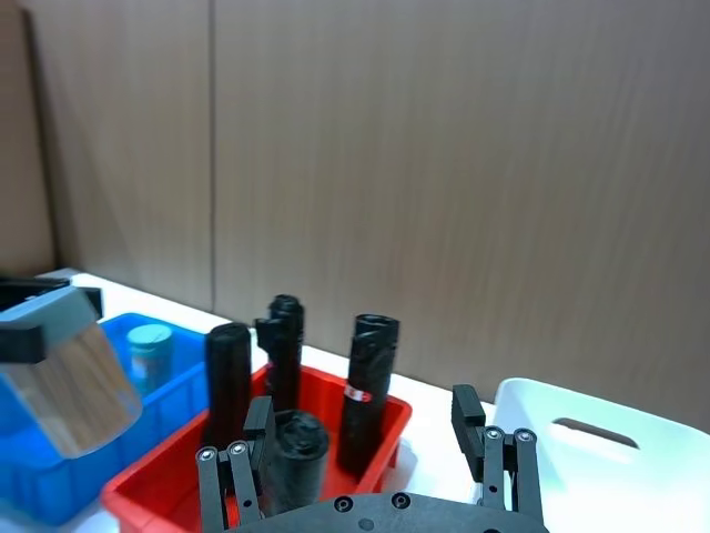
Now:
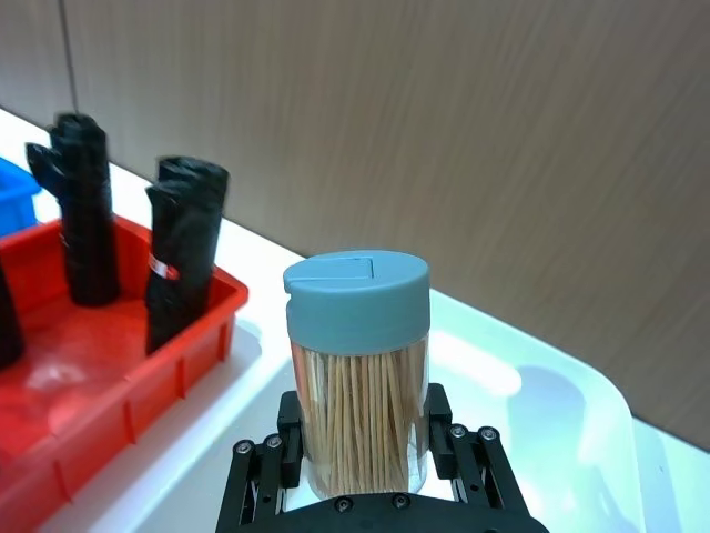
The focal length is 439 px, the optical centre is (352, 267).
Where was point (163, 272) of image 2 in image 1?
[360, 397]
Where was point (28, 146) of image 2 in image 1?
[256, 321]
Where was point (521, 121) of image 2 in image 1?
[578, 256]
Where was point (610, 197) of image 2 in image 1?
[658, 299]
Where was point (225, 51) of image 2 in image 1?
[344, 234]
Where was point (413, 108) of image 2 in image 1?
[495, 257]
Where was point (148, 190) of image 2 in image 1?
[352, 340]
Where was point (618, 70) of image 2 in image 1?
[638, 217]
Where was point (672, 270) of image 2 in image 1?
out of view
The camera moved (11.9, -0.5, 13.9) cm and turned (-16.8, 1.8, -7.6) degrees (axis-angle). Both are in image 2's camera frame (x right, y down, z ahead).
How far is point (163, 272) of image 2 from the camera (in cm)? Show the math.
In image 1: (360, 397)
Lens distortion: small
Corrected for the turn = (360, 397) rotated by (16.8, -1.8, 7.6) degrees = (338, 264)
Parallax in x = 338 - 163 = 175 px
Pixels from centre = 338 - 352 = -14 px
Depth = (focal length × move right - pixels from centre × move ahead) / parallax = (439 × 11.9 - (-14) × 13.9) / 175 = (5224.1 - (-194.6)) / 175 = 5418.7 / 175 = 31.0 cm
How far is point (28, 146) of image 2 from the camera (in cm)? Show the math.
In image 1: (256, 321)
Lens distortion: small
Corrected for the turn = (256, 321) rotated by (16.8, -1.8, 7.6) degrees = (242, 177)
Parallax in x = 242 - 28 = 214 px
Pixels from centre = 242 - 352 = -110 px
Depth = (focal length × move right - pixels from centre × move ahead) / parallax = (439 × 11.9 - (-110) × 13.9) / 214 = (5224.1 - (-1529)) / 214 = 6753.1 / 214 = 31.6 cm
